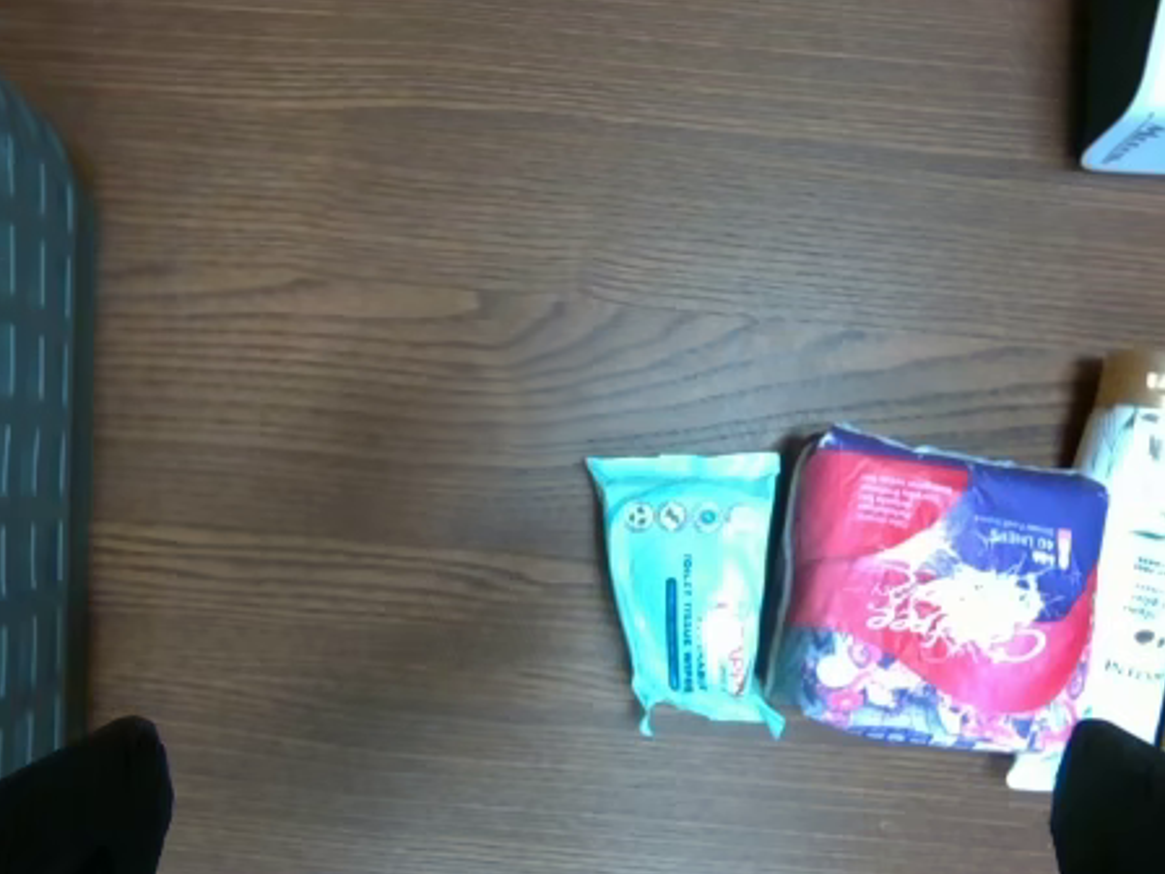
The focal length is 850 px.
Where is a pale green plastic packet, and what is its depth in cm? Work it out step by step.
Position in the image: (687, 503)
Edges: (683, 457), (686, 709)
Size in pixels = sqrt((686 - 683)**2 + (709 - 457)**2) = 252 px
True size ~ 11.2 cm
Depth = focal length * true size / size in pixels = 850 * 11.2 / 252 = 37.8 cm
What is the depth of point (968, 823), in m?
0.411
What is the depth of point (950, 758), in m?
0.411
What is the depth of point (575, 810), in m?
0.402
